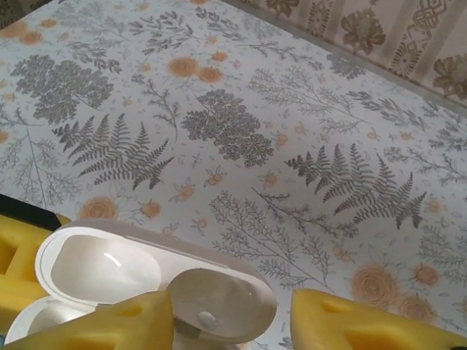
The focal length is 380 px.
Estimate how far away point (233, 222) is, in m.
0.407
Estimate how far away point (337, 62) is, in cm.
54.2
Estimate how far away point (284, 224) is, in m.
0.406
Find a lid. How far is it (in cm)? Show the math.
Location: (94, 263)
Edges: (38, 251), (276, 307)
Apparent size = sqrt((276 - 38)^2 + (307 - 251)^2) = 244 px
Real size ≈ 5.9 cm
Distance from the camera = focal length * real size / apparent size = 380 * 5.9 / 244 = 9.2 cm
